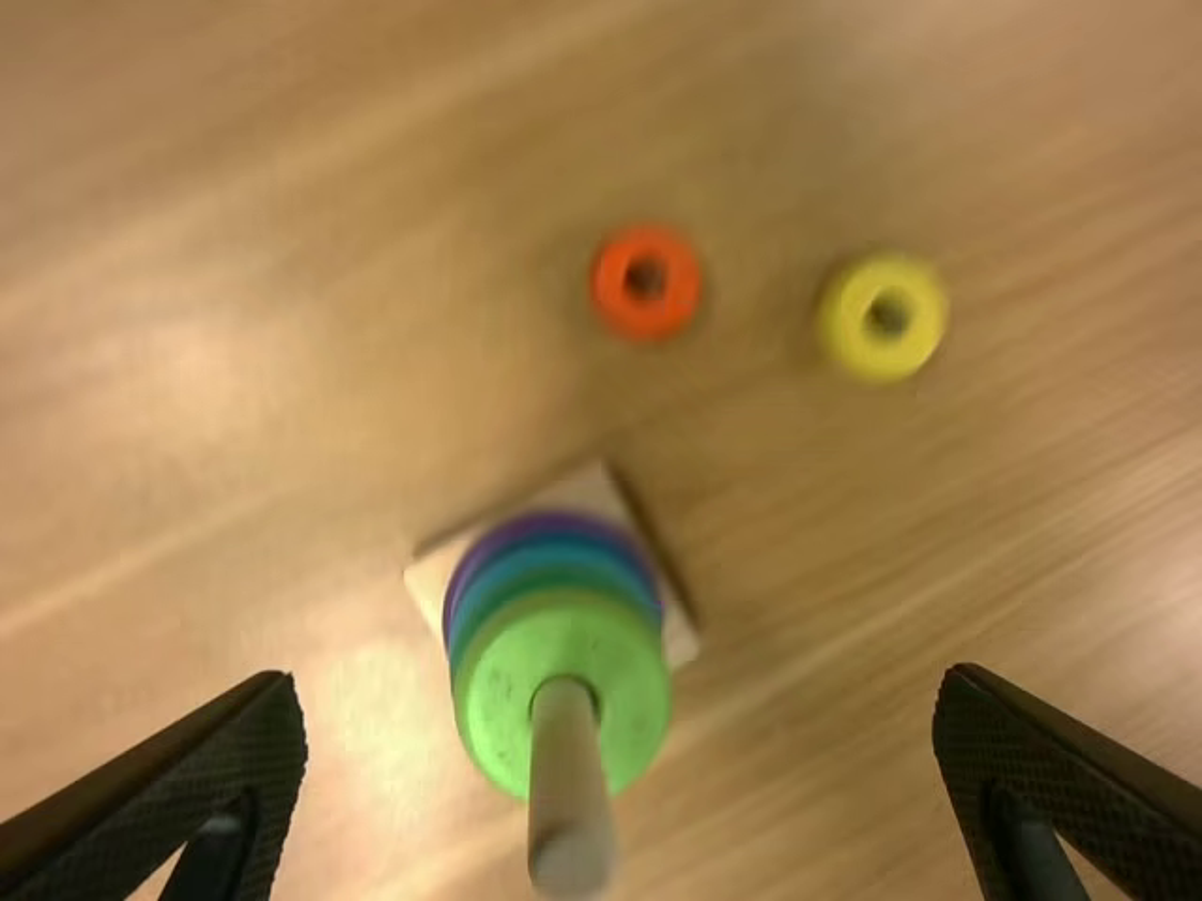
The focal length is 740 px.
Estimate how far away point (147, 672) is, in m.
0.279
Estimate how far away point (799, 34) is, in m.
0.298
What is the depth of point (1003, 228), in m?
0.307
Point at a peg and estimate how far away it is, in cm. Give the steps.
Location: (568, 791)
Endpoints: (530, 788), (605, 788)
Apparent size = 605 − 530 = 75 px
True size ≈ 1.3 cm
Distance = focal length × true size ÷ apparent size = 740 × 1.3 ÷ 75 = 12.8 cm
